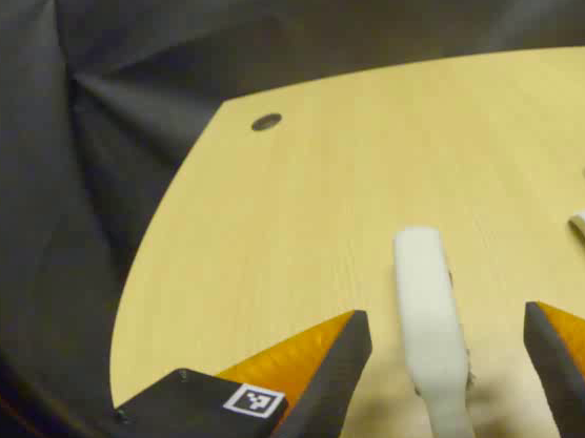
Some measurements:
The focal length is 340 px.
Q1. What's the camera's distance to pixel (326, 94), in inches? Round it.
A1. Maybe 22 in.

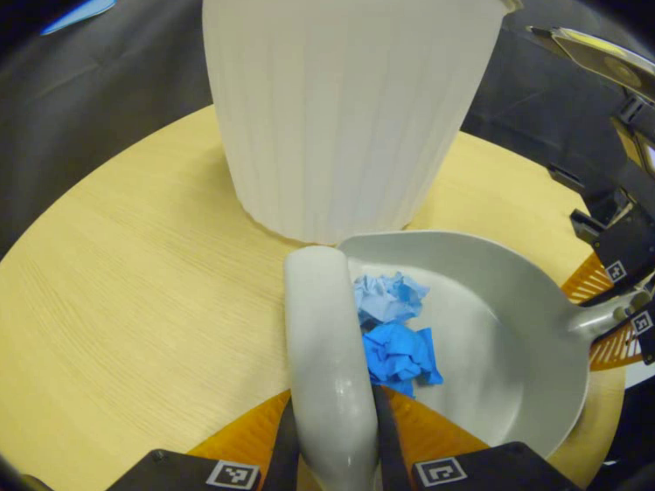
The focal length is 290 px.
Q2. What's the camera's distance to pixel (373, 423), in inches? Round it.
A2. Maybe 4 in.

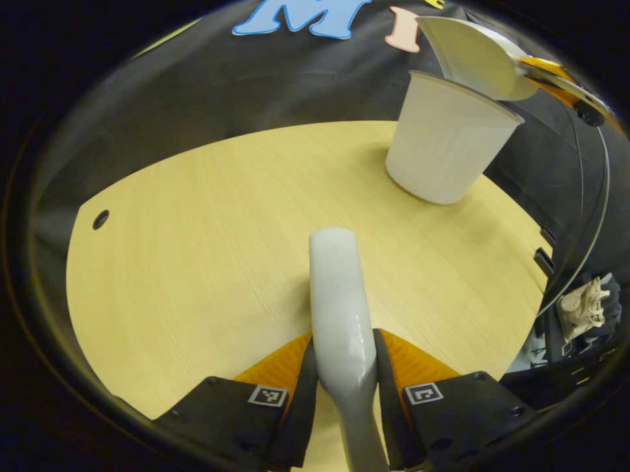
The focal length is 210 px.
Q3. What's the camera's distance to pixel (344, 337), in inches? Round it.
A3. Maybe 4 in.

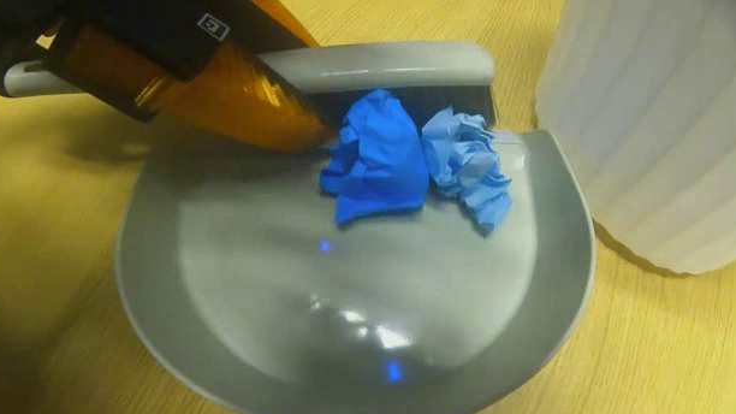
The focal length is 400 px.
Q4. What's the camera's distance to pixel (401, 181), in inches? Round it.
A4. Maybe 6 in.

